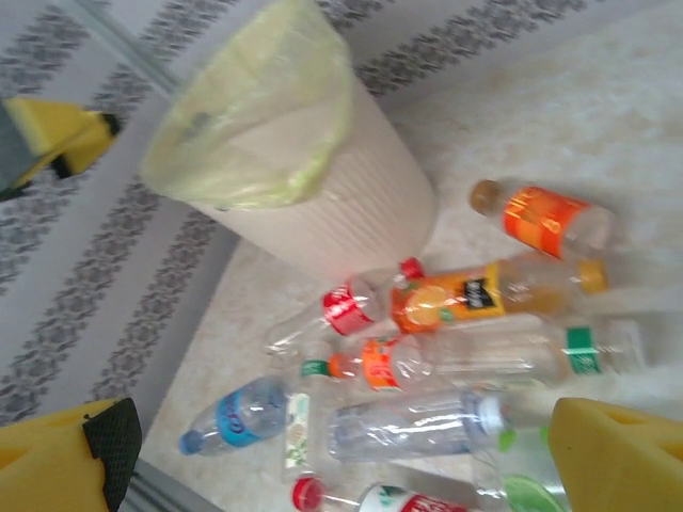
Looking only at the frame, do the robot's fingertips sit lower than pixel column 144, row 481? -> no
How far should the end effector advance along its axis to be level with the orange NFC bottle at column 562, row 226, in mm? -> 273 millimeters
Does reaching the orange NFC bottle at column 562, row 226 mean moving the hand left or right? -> right
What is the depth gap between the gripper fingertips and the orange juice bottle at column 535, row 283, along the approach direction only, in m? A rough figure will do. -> 0.26 meters
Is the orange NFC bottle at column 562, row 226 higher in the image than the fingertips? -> yes
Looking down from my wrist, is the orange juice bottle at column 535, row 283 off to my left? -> no
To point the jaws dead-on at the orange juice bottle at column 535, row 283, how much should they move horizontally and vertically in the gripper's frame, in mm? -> 173 millimeters right; 108 millimeters down
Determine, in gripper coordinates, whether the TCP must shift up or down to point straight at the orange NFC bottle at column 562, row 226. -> down
